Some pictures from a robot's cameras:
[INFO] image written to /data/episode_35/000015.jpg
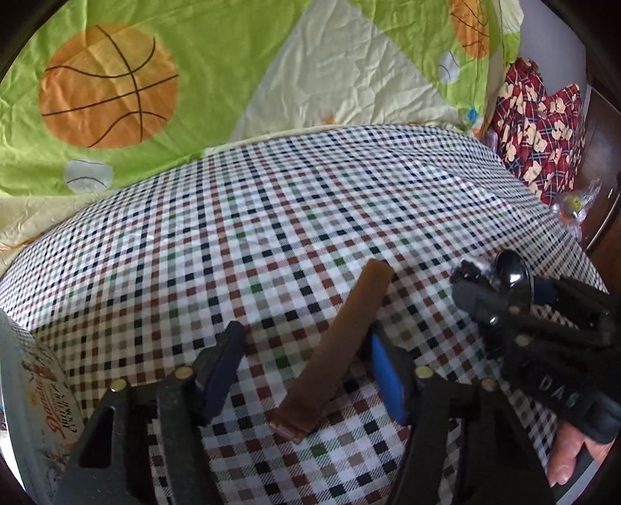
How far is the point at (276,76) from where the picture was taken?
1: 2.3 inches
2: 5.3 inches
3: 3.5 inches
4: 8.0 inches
4

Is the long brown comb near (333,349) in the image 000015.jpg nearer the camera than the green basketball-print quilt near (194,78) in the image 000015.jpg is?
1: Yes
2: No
1

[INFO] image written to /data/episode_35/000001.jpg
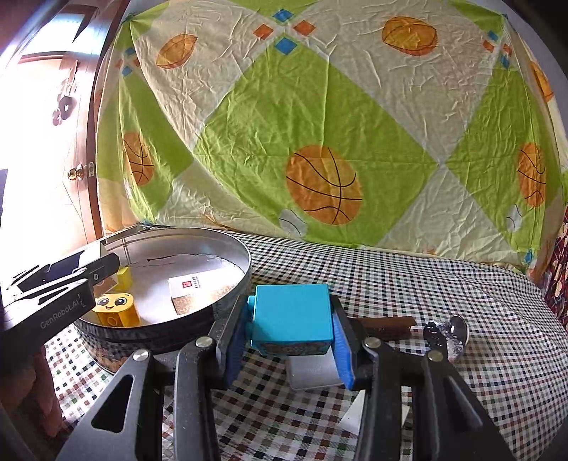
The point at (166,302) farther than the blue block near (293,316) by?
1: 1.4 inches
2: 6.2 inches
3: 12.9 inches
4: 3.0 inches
2

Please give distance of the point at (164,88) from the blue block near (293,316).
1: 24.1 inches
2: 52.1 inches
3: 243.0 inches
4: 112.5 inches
1

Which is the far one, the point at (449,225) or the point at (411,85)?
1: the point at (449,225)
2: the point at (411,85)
1

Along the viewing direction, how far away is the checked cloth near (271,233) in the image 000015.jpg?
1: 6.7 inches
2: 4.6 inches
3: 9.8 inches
1

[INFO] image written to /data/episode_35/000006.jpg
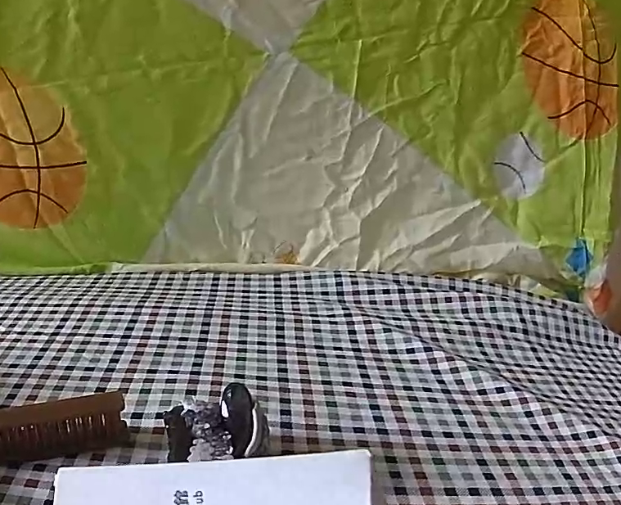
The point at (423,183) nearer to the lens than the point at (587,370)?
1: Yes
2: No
2

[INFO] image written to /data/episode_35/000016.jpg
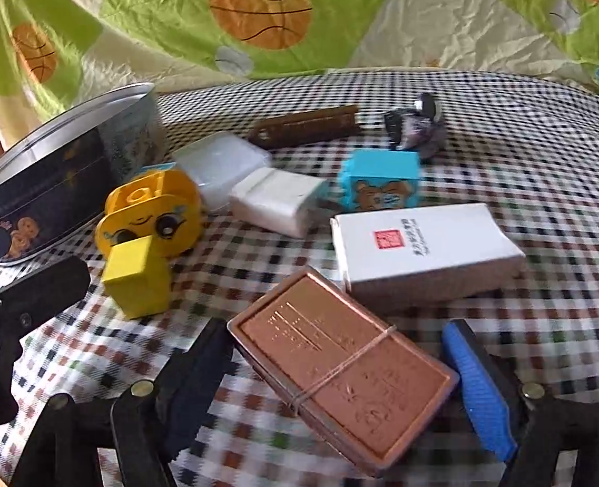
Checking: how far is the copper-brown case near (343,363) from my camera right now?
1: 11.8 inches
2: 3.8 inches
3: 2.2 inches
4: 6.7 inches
2

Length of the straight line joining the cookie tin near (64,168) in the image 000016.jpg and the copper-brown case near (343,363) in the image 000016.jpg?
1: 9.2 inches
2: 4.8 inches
1

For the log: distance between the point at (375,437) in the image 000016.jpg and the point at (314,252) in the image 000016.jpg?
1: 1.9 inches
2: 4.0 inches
2

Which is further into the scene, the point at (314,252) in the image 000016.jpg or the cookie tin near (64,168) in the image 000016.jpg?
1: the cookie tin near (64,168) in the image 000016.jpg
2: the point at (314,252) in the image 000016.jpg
1

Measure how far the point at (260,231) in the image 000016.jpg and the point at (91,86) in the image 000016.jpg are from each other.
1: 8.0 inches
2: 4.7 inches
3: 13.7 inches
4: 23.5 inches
4

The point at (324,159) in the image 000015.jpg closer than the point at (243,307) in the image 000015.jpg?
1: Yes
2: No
2

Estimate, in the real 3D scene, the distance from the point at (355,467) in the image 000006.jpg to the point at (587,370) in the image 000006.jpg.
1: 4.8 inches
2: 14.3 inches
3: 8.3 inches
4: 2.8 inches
2

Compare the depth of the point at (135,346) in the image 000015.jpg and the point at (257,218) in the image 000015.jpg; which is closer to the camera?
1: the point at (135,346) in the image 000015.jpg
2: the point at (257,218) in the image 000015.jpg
1

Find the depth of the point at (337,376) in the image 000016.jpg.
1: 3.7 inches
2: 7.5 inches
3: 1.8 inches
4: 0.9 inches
1

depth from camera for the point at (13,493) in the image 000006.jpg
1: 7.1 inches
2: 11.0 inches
1

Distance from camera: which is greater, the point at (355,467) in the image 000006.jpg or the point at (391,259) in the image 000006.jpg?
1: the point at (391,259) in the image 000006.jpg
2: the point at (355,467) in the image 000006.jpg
1

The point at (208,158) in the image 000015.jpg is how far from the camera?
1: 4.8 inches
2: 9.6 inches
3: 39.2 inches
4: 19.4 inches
2

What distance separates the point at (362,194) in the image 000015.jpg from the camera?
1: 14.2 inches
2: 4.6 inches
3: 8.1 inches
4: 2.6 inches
3

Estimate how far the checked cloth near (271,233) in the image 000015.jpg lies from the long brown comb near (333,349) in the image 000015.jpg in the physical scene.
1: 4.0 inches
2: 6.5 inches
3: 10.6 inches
1

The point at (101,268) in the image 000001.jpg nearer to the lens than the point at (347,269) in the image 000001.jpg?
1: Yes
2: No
1

